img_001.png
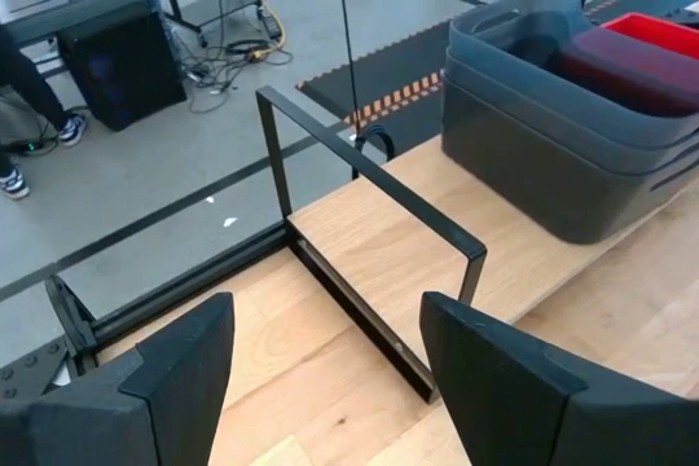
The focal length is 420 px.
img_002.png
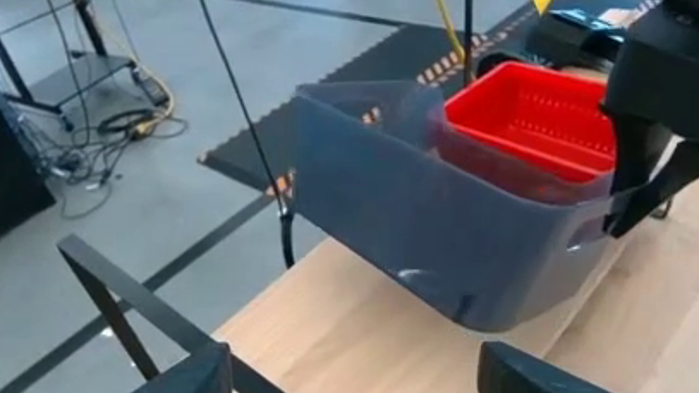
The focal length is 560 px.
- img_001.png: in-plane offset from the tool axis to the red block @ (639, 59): right 28.0cm and up 7.8cm
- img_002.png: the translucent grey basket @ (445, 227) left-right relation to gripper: right
